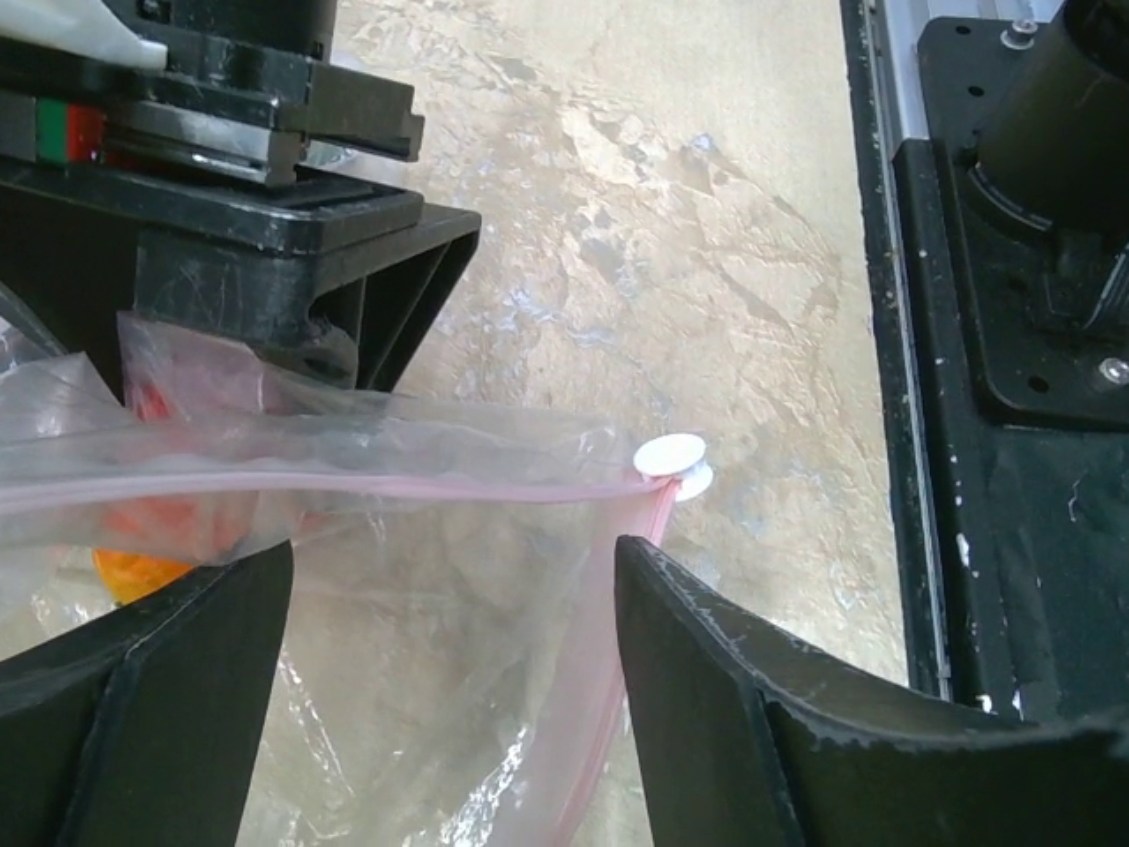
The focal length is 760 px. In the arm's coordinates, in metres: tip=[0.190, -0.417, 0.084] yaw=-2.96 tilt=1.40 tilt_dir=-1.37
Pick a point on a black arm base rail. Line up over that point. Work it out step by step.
Black arm base rail: at (1073, 353)
Going straight down, the gripper lands at: (477, 656)
Gap right in the picture ≈ 0.192 m
Gap up in the picture ≈ 0.091 m
Picture right, in the arm's axes = (cos(yaw), sin(yaw)) = (cos(-2.96), sin(-2.96)) = (-0.984, -0.181)
Picture up, in the arm's axes = (-sin(yaw), cos(yaw)) = (0.181, -0.984)
Move = gap right * picture right + gap up * picture up = 0.192 * (-0.984, -0.181) + 0.091 * (0.181, -0.984) = (-0.172, -0.124) m
Target = tip + move = (0.190, -0.417) + (-0.172, -0.124) = (0.018, -0.541) m
Length of the move = sqrt((-0.172)^2 + (-0.124)^2) = 0.212 m
Already lined up (within 0.02 m)? 0.212 >= 0.02, so no
